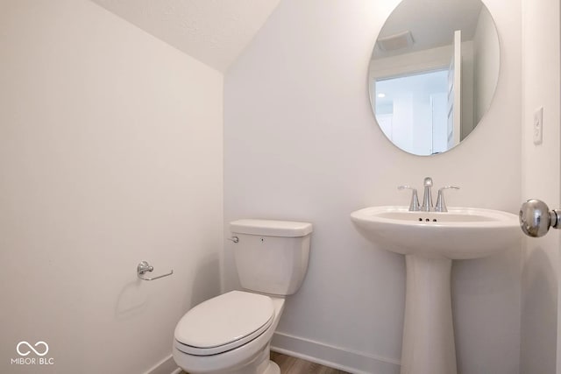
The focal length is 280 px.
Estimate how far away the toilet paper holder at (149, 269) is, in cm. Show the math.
Opposite edges: (138, 263), (172, 274)
Real size ≈ 16.0 cm
Size in pixels = √((172 − 138)² + (274 − 263)²) = 36 px
Distance from the camera = focal length × real size / size in pixels = 280 × 16.0 / 36 = 124.4 cm
